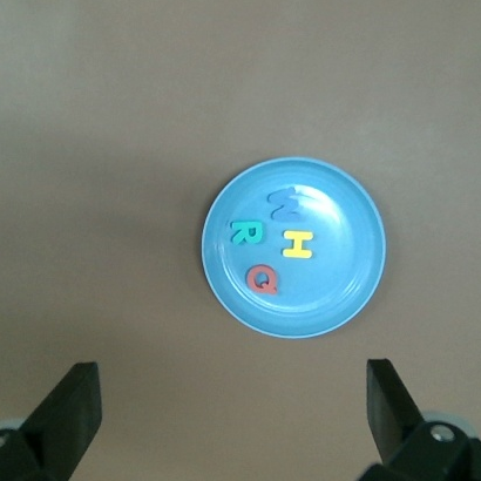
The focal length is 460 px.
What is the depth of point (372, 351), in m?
0.514
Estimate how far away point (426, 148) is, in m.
0.496
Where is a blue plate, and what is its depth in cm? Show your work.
Pixel: (293, 239)
Endpoints: (229, 183), (358, 311)
Span in pixels = √((358 - 229)² + (311 - 183)²) = 182 px
Real span ≈ 20.1 cm
Depth = focal length × real span / span in pixels = 460 × 20.1 / 182 = 50.8 cm
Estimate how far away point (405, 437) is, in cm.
11.2
